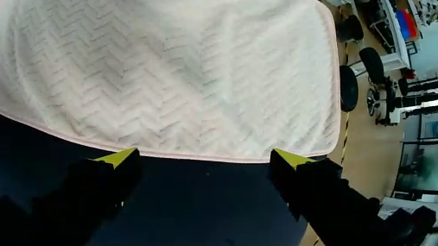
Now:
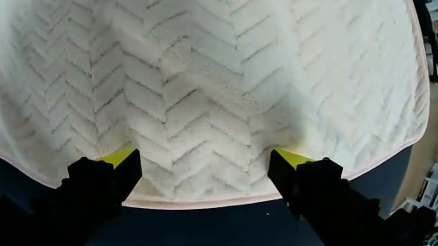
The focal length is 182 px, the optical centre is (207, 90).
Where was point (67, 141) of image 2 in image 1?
[92, 113]
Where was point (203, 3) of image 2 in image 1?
[189, 52]
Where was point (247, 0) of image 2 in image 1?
[211, 55]
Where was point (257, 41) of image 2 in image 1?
[212, 77]
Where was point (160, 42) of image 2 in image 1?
[164, 68]
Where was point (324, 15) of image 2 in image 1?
[252, 67]
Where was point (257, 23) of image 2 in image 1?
[213, 68]
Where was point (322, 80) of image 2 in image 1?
[243, 101]
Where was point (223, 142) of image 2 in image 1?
[187, 123]
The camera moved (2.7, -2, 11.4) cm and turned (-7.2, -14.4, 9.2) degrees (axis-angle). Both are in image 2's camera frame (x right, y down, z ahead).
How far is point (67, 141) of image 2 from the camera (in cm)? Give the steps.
Same point in image 1: (92, 113)
Lens distortion: too large to triangulate
Depth ~ 11.1 cm
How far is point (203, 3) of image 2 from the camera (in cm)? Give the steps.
Same point in image 1: (189, 52)
Lens distortion: too large to triangulate
Depth ~ 11.0 cm
